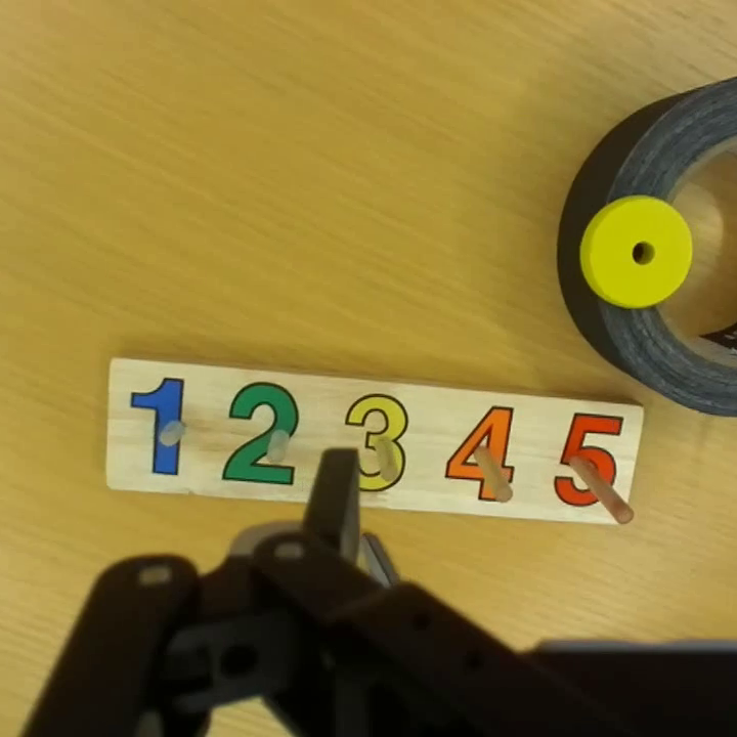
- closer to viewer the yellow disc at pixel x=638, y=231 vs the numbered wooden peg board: The yellow disc
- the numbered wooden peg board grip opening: 53 millimeters
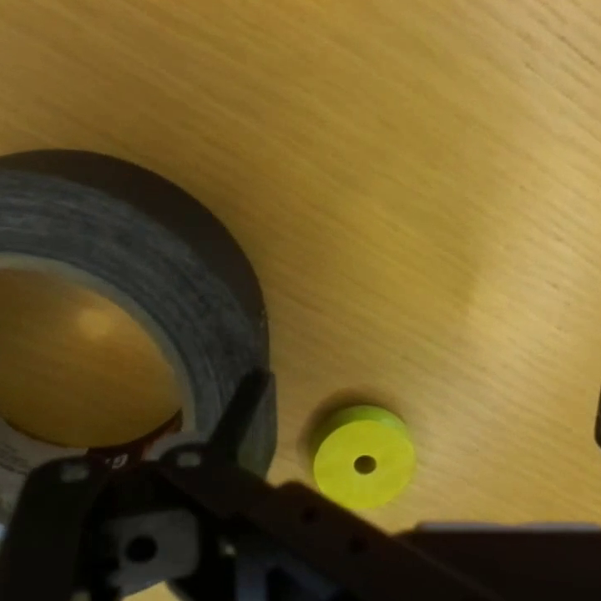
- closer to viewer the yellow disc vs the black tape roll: The black tape roll
